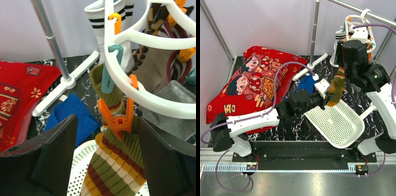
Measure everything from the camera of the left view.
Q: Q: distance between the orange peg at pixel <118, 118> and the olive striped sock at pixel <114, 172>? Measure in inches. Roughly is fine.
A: 3in.
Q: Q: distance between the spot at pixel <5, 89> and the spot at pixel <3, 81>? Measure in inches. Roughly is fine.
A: 1in.
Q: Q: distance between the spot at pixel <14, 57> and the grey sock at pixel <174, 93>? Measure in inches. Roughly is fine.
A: 28in.
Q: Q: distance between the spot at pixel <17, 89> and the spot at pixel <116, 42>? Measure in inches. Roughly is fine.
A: 20in.
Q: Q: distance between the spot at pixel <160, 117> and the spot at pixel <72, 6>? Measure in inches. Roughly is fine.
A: 18in.
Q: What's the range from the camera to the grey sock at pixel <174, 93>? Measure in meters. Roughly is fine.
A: 0.17m.
